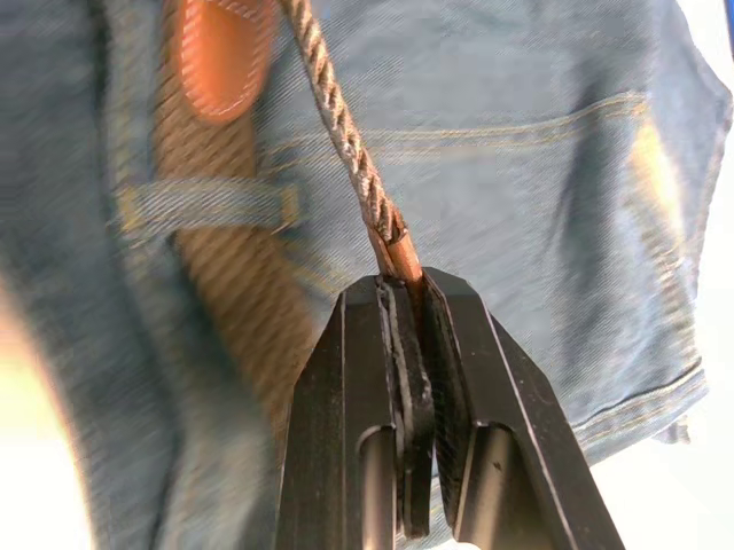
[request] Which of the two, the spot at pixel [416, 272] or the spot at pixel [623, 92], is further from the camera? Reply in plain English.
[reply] Looks like the spot at pixel [623, 92].
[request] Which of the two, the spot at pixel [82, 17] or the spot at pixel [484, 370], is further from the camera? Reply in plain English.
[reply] Looks like the spot at pixel [82, 17].
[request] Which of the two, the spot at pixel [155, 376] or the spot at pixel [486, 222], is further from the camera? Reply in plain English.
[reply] Looks like the spot at pixel [486, 222].
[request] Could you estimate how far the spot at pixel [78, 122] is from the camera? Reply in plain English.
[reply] It's about 0.116 meters away.
